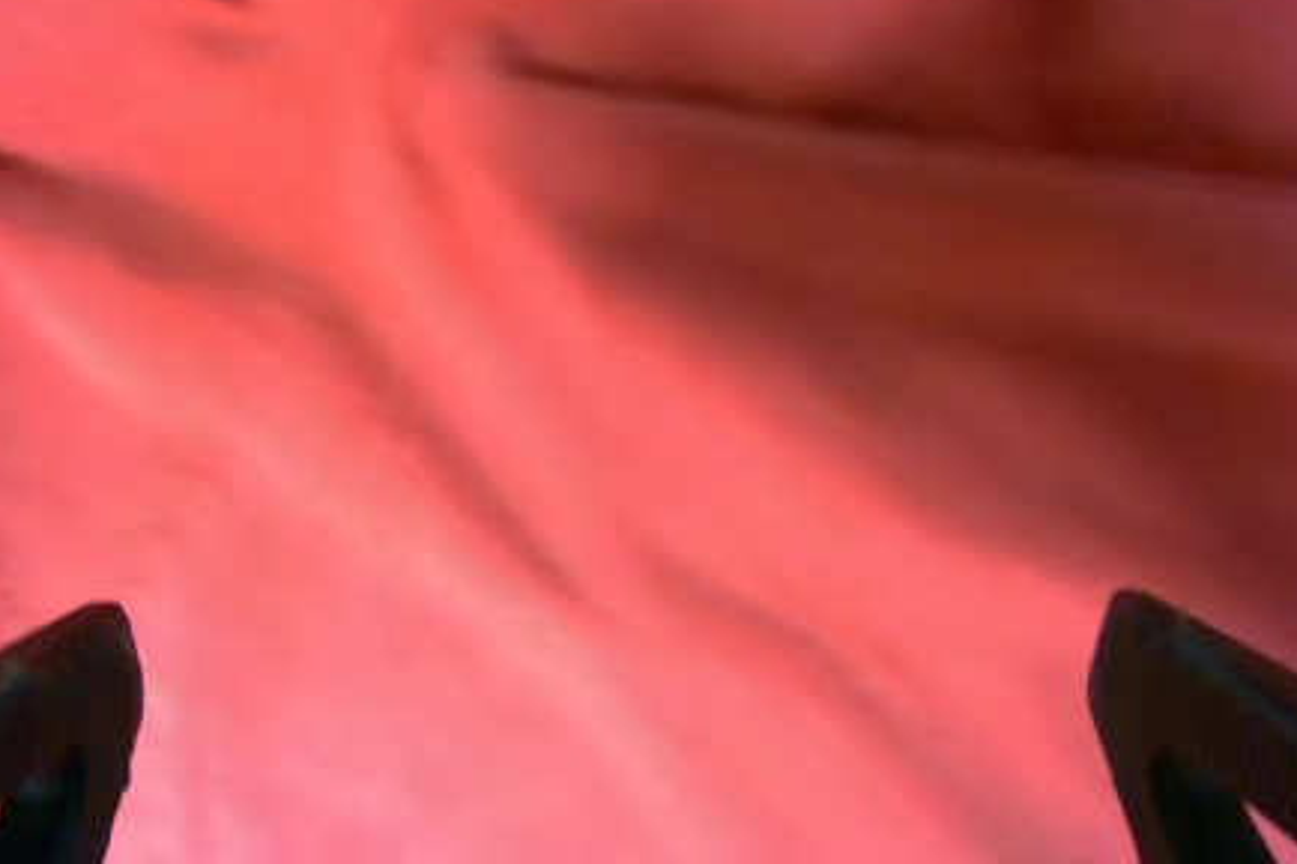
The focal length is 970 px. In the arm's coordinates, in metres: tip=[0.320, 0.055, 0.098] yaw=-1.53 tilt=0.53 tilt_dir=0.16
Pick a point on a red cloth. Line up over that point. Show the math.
Red cloth: at (799, 249)
Where the gripper would land: (644, 537)
Gap right in the picture ≈ 0.032 m
Gap up in the picture ≈ 0.061 m
Picture right, in the arm's axes = (cos(yaw), sin(yaw)) = (cos(-1.53), sin(-1.53)) = (0.041, -0.999)
Picture up, in the arm's axes = (-sin(yaw), cos(yaw)) = (0.999, 0.041)
Move = gap right * picture right + gap up * picture up = 0.032 * (0.041, -0.999) + 0.061 * (0.999, 0.041) = (0.062, -0.029) m
New position = tip + move = (0.320, 0.055) + (0.062, -0.029) = (0.382, 0.026) m
Length of the move = sqrt(0.062^2 + (-0.029)^2) = 0.068 m
Already lined up (within 0.02 m)? 0.068 >= 0.02, so no
